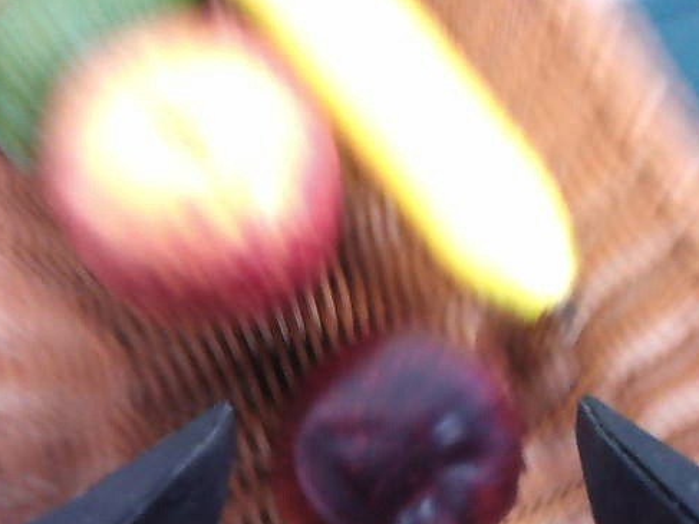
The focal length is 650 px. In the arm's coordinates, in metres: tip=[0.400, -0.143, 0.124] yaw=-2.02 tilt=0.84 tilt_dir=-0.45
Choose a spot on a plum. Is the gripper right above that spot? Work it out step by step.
Plum: at (406, 477)
Where the gripper would land: (413, 438)
Gap right in the image ≈ -0.001 m
Gap up in the image ≈ -0.007 m
Image right, in the arm's axes = (cos(yaw), sin(yaw)) = (cos(-2.02), sin(-2.02)) = (-0.434, -0.901)
Image up, in the arm's axes = (-sin(yaw), cos(yaw)) = (0.901, -0.434)
Move = gap right × image right + gap up × image up = -0.001 × (-0.434, -0.901) + (-0.007) × (0.901, -0.434) = (-0.006, 0.004) m
Goal = tip + move = (0.400, -0.143) + (-0.006, 0.004) = (0.394, -0.139) m
Distance to move = √((-0.006)² + 0.004²) = 0.007 m
Lined up (within 0.02 m)? 0.007 < 0.02, so yes
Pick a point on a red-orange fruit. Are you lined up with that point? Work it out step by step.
Red-orange fruit: at (188, 168)
Where the gripper would land: (413, 438)
Gap right in the image ≈ -0.051 m
Gap up in the image ≈ 0.058 m
Image right, in the arm's axes = (cos(yaw), sin(yaw)) = (cos(-2.02), sin(-2.02)) = (-0.434, -0.901)
Image up, in the arm's axes = (-sin(yaw), cos(yaw)) = (0.901, -0.434)
Move = gap right × image right + gap up × image up = -0.051 × (-0.434, -0.901) + 0.058 × (0.901, -0.434) = (0.074, 0.021) m
Goal = tip + move = (0.400, -0.143) + (0.074, 0.021) = (0.474, -0.122) m
Distance to move = √(0.074² + 0.021²) = 0.077 m
Lined up (within 0.02 m)? 0.077 ≥ 0.02, so no
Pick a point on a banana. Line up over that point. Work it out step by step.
Banana: at (412, 117)
Where the gripper would land: (413, 438)
Gap right in the image ≈ 0.000 m
Gap up in the image ≈ 0.093 m
Image right, in the arm's axes = (cos(yaw), sin(yaw)) = (cos(-2.02), sin(-2.02)) = (-0.434, -0.901)
Image up, in the arm's axes = (-sin(yaw), cos(yaw)) = (0.901, -0.434)
Move = gap right × image right + gap up × image up = 0.000 × (-0.434, -0.901) + 0.093 × (0.901, -0.434) = (0.084, -0.040) m
Goal = tip + move = (0.400, -0.143) + (0.084, -0.040) = (0.484, -0.183) m
Distance to move = √(0.084² + (-0.040)²) = 0.093 m
Lined up already (within 0.02 m)? 0.093 ≥ 0.02, so no
